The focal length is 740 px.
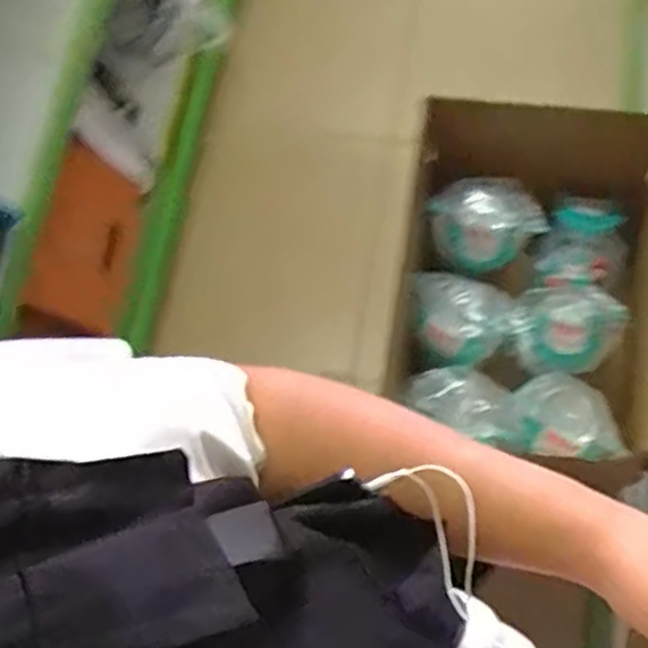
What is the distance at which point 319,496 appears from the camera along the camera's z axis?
0.396m

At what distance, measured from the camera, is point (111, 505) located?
0.901ft

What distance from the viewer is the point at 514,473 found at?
0.415 m

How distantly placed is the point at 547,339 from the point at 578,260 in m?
0.160

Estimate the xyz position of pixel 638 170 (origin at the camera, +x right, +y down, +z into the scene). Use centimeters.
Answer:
(44.3, -21.6, 98.9)

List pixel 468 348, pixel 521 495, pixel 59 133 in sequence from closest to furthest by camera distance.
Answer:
1. pixel 521 495
2. pixel 468 348
3. pixel 59 133

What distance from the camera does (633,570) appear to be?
1.164ft

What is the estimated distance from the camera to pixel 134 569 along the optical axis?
251 millimetres

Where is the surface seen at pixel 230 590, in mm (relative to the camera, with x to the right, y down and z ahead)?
(-28, 86, 249)

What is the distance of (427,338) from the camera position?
92.1 cm

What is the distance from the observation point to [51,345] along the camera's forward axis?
43.1cm

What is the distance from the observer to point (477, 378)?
2.927 feet

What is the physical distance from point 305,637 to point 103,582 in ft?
0.270

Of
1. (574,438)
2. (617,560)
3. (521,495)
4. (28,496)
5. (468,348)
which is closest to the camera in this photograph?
(28,496)

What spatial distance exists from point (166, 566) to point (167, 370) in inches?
8.23

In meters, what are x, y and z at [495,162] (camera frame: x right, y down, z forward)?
(0.233, -0.216, 0.976)

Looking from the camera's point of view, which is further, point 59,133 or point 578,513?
point 59,133

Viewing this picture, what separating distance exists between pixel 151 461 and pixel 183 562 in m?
0.047

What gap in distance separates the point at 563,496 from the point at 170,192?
1.749 metres

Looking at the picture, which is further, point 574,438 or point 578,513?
point 574,438

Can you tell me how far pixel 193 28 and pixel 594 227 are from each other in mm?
1476

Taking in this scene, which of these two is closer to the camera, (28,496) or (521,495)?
(28,496)

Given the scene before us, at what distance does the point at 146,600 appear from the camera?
245mm
